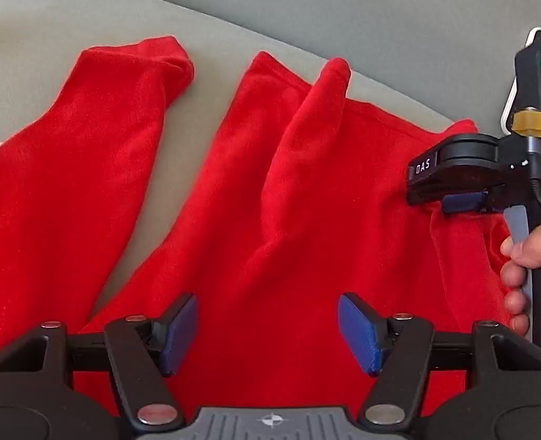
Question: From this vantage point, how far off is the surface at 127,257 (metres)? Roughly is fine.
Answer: It's 0.20 metres away.

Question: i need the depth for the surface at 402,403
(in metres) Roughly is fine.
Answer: It's roughly 0.06 metres from the lens.

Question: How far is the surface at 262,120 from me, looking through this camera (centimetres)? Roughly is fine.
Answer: Approximately 30 centimetres.

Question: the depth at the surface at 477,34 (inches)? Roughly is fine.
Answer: It's roughly 16 inches from the lens.

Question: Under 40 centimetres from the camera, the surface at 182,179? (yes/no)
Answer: yes

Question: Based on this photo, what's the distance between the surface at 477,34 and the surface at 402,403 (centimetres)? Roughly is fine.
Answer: roughly 50 centimetres

